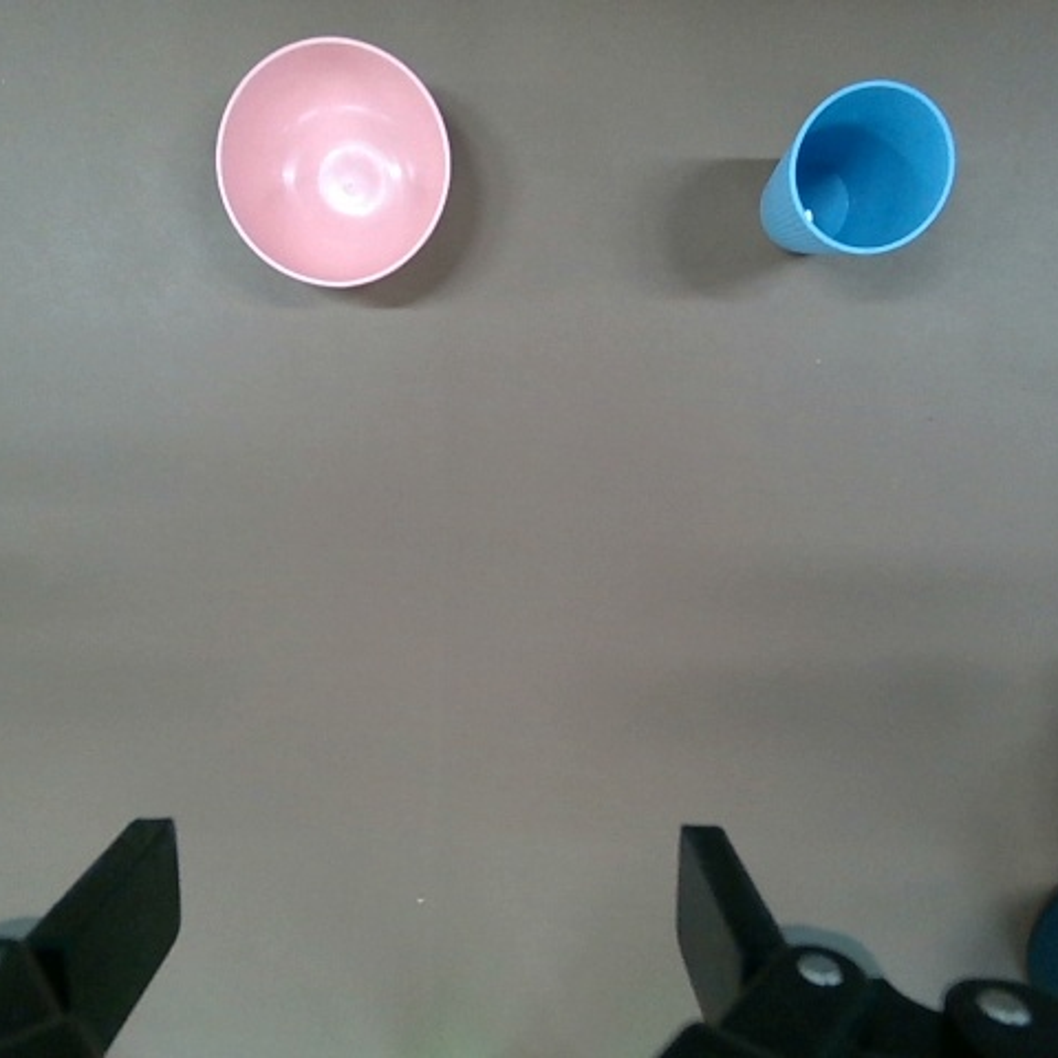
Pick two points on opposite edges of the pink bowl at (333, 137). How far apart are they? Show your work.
Physical span ~ 13.6 cm
Opposite edges: (217, 162), (448, 162)
Span in pixels = 448 - 217 = 231 px
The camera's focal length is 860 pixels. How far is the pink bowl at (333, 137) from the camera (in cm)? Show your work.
Distance from the camera = focal length * physical span / span in pixels = 860 * 13.6 / 231 = 50.6 cm
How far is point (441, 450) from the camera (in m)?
0.57
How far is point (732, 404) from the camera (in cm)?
55.7
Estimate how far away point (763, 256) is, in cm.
53.9
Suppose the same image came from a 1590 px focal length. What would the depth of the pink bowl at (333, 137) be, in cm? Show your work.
Distance from the camera = focal length * physical span / span in pixels = 1590 * 13.6 / 231 = 93.6 cm
